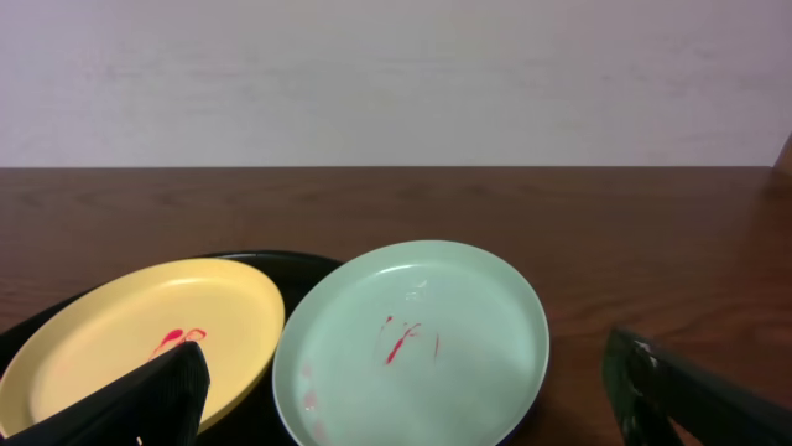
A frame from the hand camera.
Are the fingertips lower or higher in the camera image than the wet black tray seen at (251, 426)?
Higher.

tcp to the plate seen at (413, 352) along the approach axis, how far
Approx. 0.143 meters.

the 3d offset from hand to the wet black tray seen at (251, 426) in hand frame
Left: 0.090 meters, down: 0.152 meters, forward: 0.103 meters.

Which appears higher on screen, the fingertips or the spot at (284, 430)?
The fingertips.

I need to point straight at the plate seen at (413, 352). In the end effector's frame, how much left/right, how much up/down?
Right: 0.014 meters, down: 0.126 meters.

